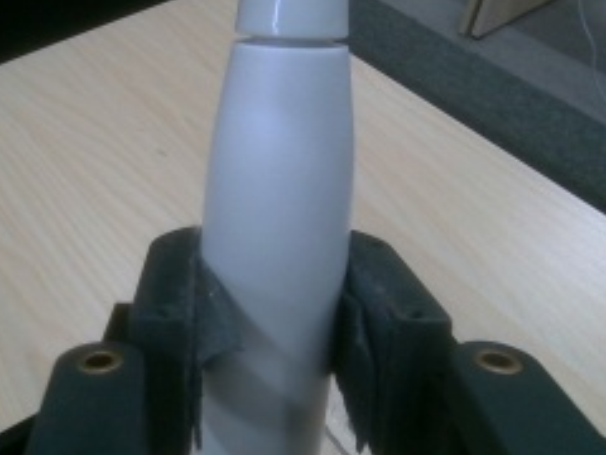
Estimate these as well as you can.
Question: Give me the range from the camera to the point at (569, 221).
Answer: 40.2 cm.

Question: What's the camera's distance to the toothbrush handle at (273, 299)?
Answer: 8.7 cm.

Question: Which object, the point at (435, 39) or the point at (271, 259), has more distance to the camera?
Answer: The point at (435, 39).

